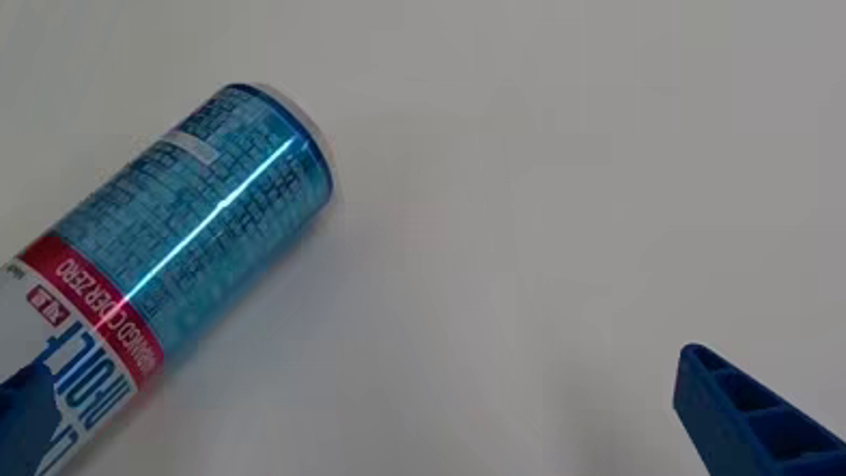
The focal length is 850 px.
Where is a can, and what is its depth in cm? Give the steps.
Pixel: (156, 255)
Edge pixels: (66, 218), (178, 349)
Size in pixels = √((178 − 66)² + (349 − 218)²) = 172 px
Physical size ≈ 5.0 cm
Depth = focal length × physical size / size in pixels = 850 × 5.0 / 172 = 24.7 cm
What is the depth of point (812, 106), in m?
0.328
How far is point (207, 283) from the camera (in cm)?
24.6
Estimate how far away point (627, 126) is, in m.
0.325
